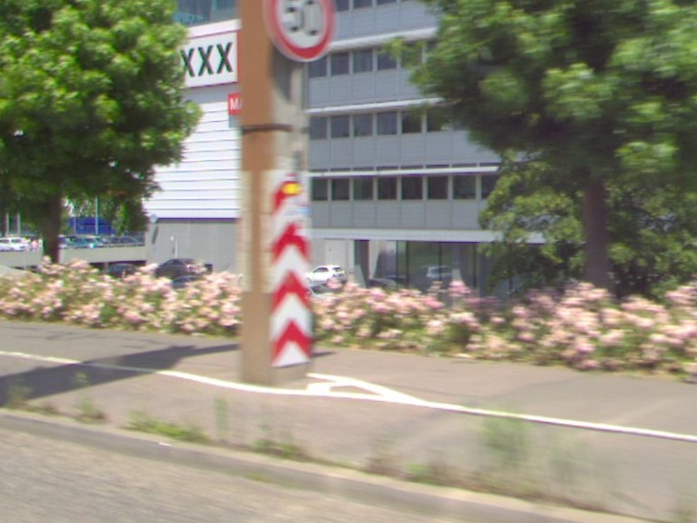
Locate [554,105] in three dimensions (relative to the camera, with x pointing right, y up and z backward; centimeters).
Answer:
(181, 133, -812)

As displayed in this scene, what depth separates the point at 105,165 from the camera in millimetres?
16888

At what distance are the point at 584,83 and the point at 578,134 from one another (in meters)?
1.10

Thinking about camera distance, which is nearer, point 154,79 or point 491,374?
point 491,374

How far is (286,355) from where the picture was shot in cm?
836

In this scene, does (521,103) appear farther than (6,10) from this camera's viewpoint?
No

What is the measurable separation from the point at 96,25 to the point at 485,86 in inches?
303

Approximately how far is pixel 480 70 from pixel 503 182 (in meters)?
15.1

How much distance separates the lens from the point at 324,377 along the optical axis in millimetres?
8763

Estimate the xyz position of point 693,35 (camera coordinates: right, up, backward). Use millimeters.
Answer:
(3203, 2040, -8269)

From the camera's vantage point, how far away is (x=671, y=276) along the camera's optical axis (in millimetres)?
26532

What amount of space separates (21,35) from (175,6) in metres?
2.56

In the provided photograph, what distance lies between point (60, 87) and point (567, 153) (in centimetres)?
893

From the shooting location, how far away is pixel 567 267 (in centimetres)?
2690

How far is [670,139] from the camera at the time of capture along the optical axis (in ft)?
27.2

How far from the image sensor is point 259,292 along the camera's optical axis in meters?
8.40

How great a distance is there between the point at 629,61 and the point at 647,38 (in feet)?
2.24

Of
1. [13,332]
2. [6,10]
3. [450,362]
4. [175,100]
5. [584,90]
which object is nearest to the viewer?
[584,90]

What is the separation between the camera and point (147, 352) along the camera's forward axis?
1111 centimetres

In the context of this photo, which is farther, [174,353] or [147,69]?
[147,69]

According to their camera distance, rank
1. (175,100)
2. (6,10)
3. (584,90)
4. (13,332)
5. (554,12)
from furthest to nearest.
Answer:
(175,100), (6,10), (13,332), (554,12), (584,90)

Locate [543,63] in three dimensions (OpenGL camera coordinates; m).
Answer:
(1.77, 1.74, -8.37)

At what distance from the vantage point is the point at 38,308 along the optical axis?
15.0 m
